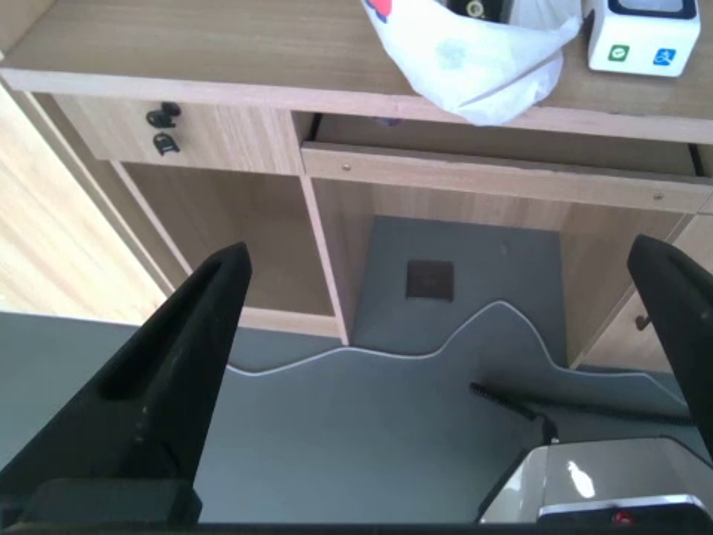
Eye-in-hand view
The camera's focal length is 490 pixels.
**What depth would a depth sensor at the camera report for the bag near <474, 60>?**
around 17.8 in

**Give the depth of the surface at <566, 416> relative to the camera.**
around 40.7 in

**What's the length of the vector from the surface at <431, 135> to the surface at <274, 119>?**
around 7.6 in

**depth from camera for the surface at <461, 95>**
around 18.1 in

**Along the viewing direction, how far away is the surface at <274, 119>?**
around 23.3 in

**How far does the surface at <479, 366> lie from the point of view of this shot?**
around 43.8 in

**Let me know the depth of the surface at <431, 135>.**
around 24.1 in

